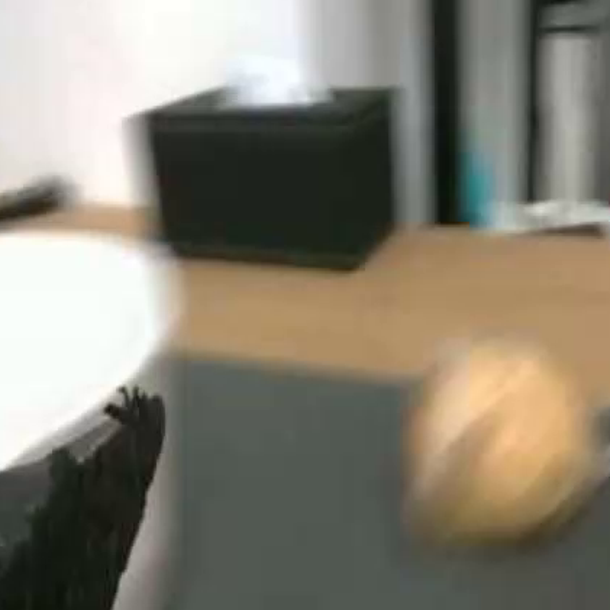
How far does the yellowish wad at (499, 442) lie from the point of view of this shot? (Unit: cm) 29.0
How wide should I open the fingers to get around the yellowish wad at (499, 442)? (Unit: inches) 3.4
